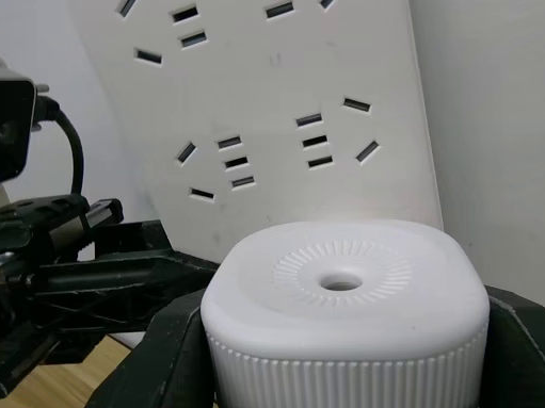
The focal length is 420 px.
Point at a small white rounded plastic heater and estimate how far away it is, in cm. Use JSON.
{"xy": [345, 327], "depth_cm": 6.8}
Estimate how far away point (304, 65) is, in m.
0.10
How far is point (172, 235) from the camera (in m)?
0.13
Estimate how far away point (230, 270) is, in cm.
9.0
